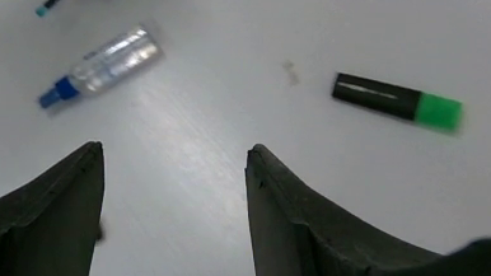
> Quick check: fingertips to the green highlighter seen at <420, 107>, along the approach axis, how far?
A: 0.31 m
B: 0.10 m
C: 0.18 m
C
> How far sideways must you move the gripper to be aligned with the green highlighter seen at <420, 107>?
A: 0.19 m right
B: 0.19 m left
A
